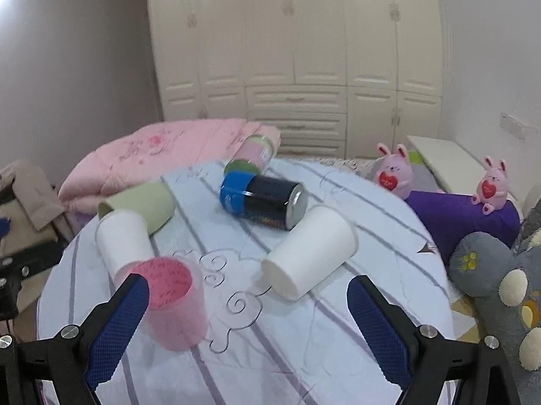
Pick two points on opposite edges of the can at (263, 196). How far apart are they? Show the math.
True size ≈ 6.2 cm
Edge pixels: (258, 222), (267, 176)
Size in the image = sqrt((267 - 258)^2 + (222 - 176)^2) = 47 px
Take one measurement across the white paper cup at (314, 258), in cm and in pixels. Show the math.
True size ≈ 5.8 cm
Edge pixels: (289, 233), (330, 274)
Size in the image = sqrt((330 - 289)^2 + (274 - 233)^2) = 58 px
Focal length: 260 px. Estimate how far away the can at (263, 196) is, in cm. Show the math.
Distance = focal length * true size / size in the image = 260 * 6.2 / 47 = 34.3 cm
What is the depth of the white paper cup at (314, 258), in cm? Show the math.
Distance = focal length * true size / size in the image = 260 * 5.8 / 58 = 26.0 cm
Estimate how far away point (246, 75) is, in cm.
186.4
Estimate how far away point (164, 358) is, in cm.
19.8
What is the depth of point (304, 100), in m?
1.85
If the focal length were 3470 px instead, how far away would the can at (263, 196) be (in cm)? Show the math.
Distance = focal length * true size / size in the image = 3470 * 6.2 / 47 = 457.7 cm
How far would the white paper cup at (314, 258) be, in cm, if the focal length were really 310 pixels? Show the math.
Distance = focal length * true size / size in the image = 310 * 5.8 / 58 = 31.0 cm
